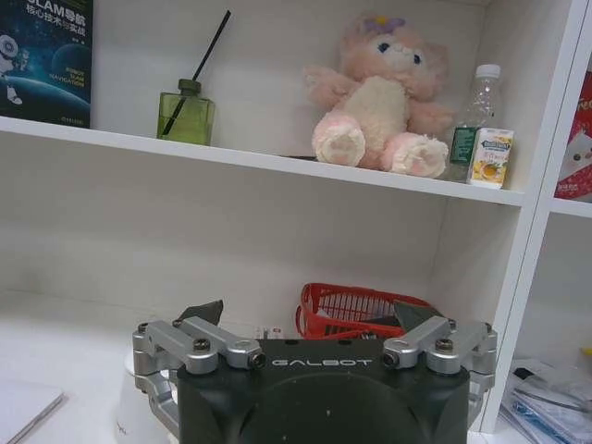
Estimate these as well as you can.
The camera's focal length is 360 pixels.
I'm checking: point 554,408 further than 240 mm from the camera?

Yes

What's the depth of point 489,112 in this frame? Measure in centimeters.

52.0

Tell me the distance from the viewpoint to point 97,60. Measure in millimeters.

668

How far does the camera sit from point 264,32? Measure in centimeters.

65.8

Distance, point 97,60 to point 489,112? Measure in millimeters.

681

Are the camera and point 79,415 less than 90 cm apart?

Yes

